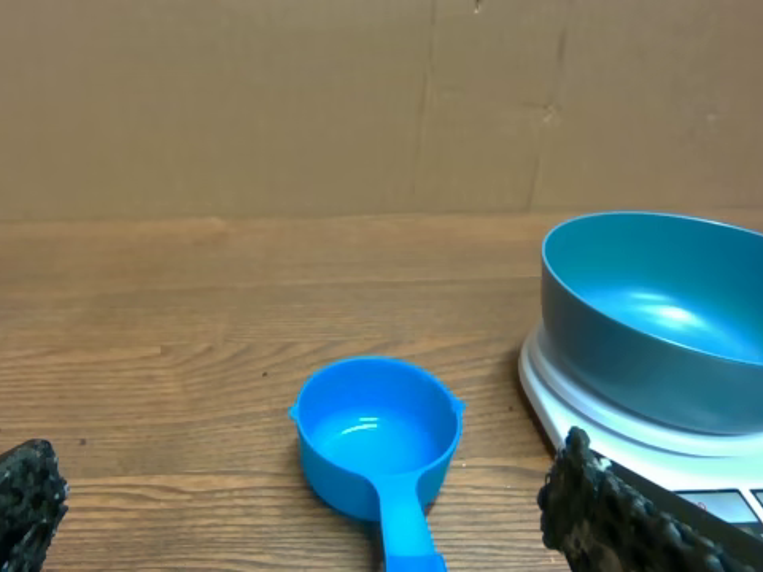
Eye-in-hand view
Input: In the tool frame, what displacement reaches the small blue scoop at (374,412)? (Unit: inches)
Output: It's 1.5 in right, 5.3 in down and 7.0 in forward.
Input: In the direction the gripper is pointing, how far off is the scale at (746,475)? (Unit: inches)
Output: 5.0 in from the fingertips.
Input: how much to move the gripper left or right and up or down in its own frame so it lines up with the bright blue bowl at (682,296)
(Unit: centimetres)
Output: The sideways and vertical offset from the gripper's axis to the bright blue bowl at (682,296) is 25.7 cm right and 9.0 cm down.
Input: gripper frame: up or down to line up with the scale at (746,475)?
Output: In the tool frame, the vertical direction toward the scale at (746,475) is down.
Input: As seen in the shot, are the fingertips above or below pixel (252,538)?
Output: In the shot, the fingertips are above pixel (252,538).
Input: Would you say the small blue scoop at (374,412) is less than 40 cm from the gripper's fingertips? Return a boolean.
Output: True
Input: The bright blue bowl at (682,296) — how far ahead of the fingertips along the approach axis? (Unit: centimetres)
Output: 24.7 cm more.
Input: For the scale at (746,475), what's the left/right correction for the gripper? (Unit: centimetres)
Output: I'd say 22.6 cm right.
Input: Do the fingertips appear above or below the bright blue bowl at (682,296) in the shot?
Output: In the shot, the fingertips are below the bright blue bowl at (682,296).
